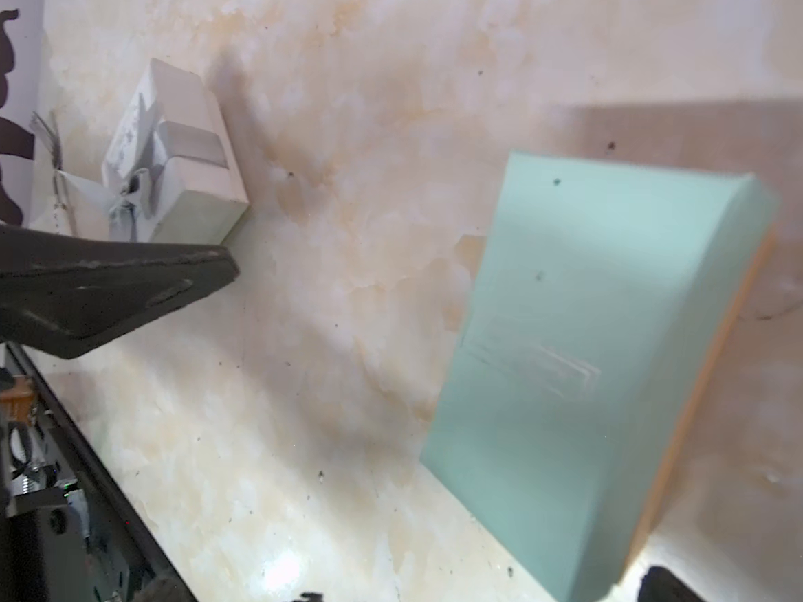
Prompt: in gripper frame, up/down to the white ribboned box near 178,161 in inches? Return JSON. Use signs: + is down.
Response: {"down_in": -2.4}

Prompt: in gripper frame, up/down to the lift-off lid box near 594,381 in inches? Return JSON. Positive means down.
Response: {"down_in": -1.7}

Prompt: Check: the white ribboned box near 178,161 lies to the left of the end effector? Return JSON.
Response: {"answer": true}

